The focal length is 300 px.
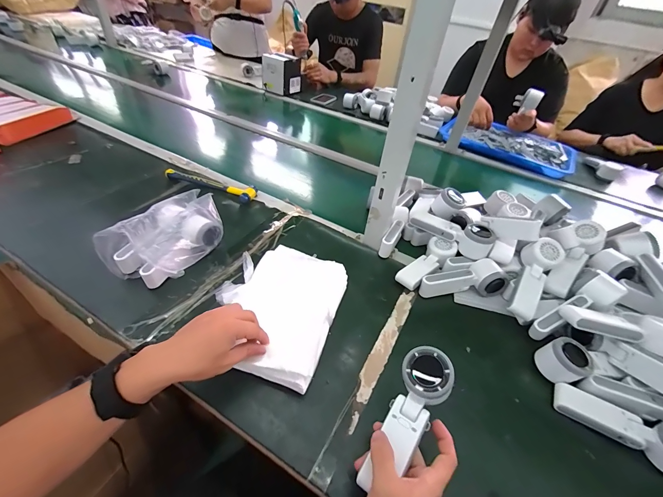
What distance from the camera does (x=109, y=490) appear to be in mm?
572

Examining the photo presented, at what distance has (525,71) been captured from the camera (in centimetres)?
137.5

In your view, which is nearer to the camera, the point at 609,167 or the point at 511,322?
the point at 511,322

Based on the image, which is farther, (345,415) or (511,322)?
(511,322)

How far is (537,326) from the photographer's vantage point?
0.501 m

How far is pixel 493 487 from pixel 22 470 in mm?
497

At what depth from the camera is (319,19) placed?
1571mm

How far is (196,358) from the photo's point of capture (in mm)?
335

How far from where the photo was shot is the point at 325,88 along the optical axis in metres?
1.599

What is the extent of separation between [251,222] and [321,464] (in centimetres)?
49.0

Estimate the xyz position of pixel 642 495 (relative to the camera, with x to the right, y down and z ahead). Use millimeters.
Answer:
(390, 310, 377)

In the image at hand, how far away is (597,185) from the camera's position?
3.497ft

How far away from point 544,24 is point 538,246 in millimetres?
1195

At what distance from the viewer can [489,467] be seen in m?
0.379

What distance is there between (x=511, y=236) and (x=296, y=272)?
419mm

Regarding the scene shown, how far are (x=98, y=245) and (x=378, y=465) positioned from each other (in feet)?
1.699

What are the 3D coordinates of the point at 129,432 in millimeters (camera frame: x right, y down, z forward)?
(-414, 377, 618)

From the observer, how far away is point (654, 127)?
50.64 inches

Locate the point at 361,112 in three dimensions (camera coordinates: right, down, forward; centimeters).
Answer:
(13.0, -58.7, 129.9)

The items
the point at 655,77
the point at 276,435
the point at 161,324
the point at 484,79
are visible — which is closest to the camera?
the point at 276,435

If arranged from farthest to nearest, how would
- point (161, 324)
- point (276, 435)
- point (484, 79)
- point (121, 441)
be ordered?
point (484, 79), point (121, 441), point (161, 324), point (276, 435)

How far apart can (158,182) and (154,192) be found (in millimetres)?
43

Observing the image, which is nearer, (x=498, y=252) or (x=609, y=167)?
(x=498, y=252)
